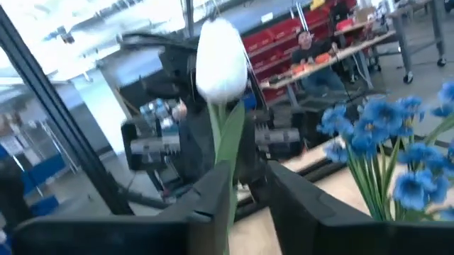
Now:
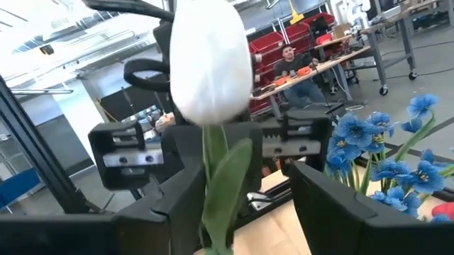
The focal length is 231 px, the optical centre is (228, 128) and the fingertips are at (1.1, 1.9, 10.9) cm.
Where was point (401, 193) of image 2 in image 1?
[431, 175]
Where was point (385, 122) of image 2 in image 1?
[416, 105]
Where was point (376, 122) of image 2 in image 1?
[407, 105]
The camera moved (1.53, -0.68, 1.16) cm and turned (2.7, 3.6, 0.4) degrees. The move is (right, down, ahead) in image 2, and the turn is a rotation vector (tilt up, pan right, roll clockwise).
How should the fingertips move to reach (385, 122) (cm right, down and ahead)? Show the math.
Same point in image 1: (416, 105)
Lens distortion: small
Corrected for the turn = (416, 105) rotated by (-2.7, -3.6, -0.4) degrees = (392, 116)
Parallax in x = 392 - 385 = 7 px, too small to triangulate
Depth by eye: about 23.9 cm
Right of the camera: about 16.4 cm
Down from the camera: about -0.7 cm
From the fingertips = (right, down, depth) - fingertips = (16.4, -0.7, 23.9) - (1.1, 1.9, 10.9) = (15.3, -2.6, 13.0) cm
Between the fingers? no
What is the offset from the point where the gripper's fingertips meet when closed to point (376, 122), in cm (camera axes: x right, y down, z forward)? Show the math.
Same point in image 1: (407, 105)
Lens distortion: small
Corrected for the turn = (407, 105) rotated by (-2.7, -3.6, -0.4) degrees = (384, 116)
Parallax in x = 384 - 376 = 8 px, too small to triangulate
Depth by eye: about 23.8 cm
Right of the camera: about 15.4 cm
Down from the camera: about -0.6 cm
From the fingertips = (right, down, depth) - fingertips = (15.4, -0.6, 23.8) - (1.1, 1.9, 10.9) = (14.3, -2.5, 12.9) cm
Between the fingers? no
